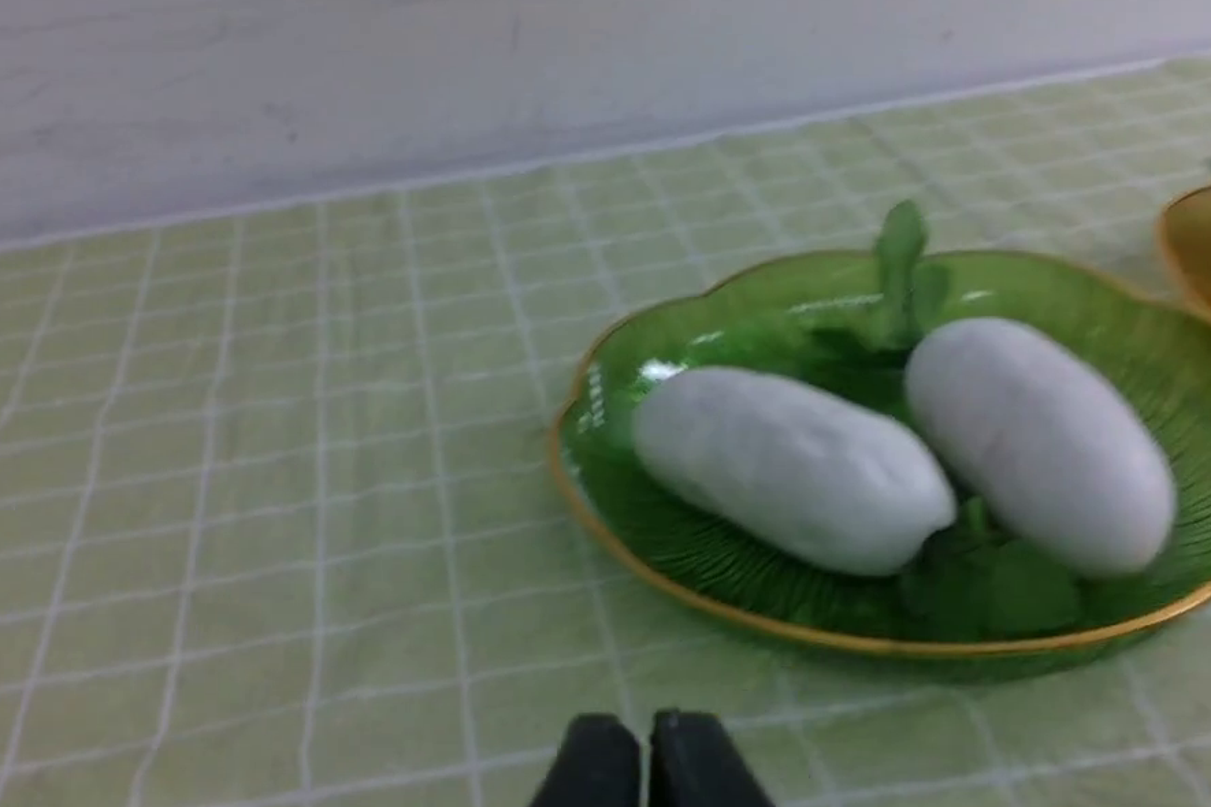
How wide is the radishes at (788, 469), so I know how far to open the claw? 2.1 inches
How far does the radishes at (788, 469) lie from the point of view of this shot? 15.5 inches
